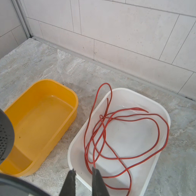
Operator: Hey, is the white tray at column 163, row 115 within 200 millimetres of your fingertips right now? Return JSON.
Robot: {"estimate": false}
